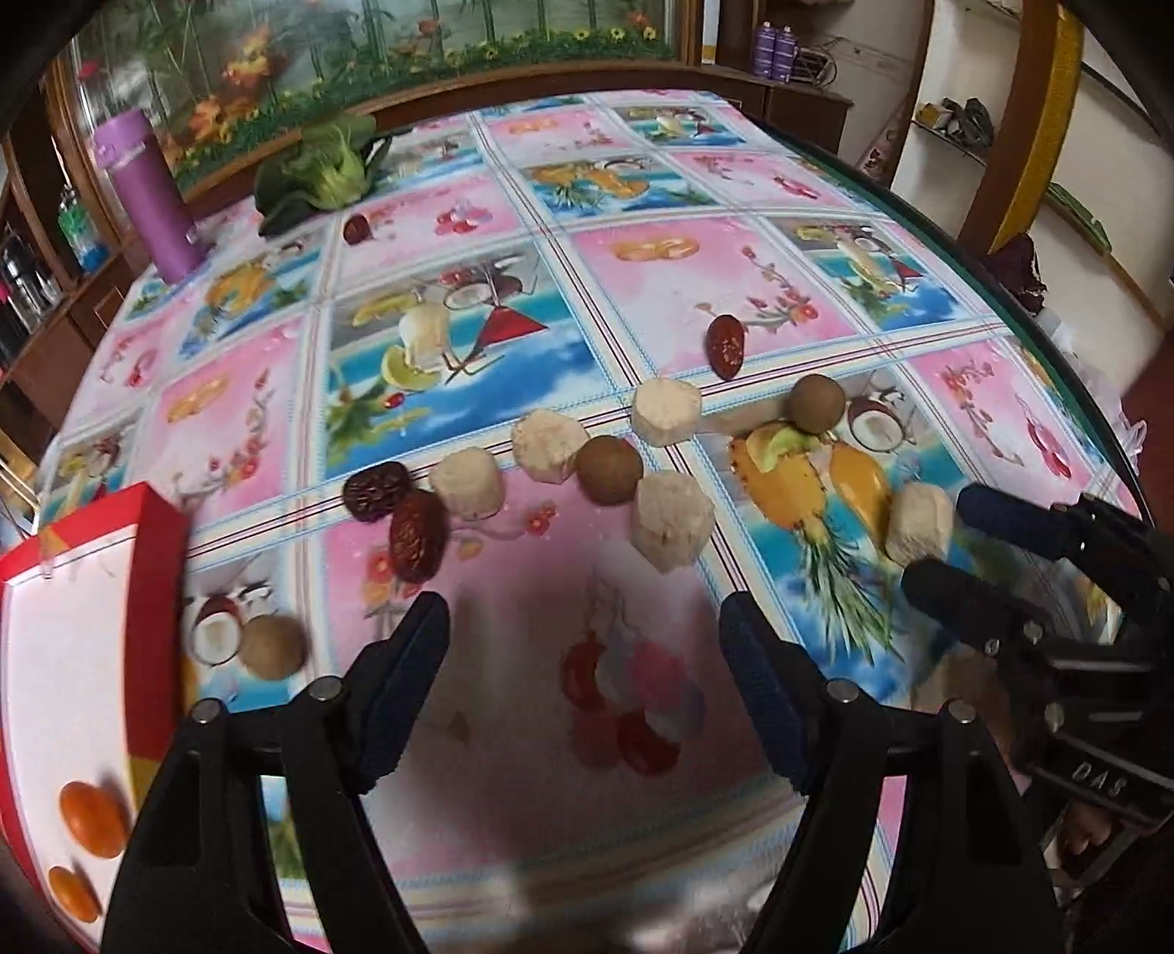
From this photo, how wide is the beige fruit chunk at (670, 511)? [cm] 2.5 cm
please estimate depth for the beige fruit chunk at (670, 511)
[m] 0.132 m
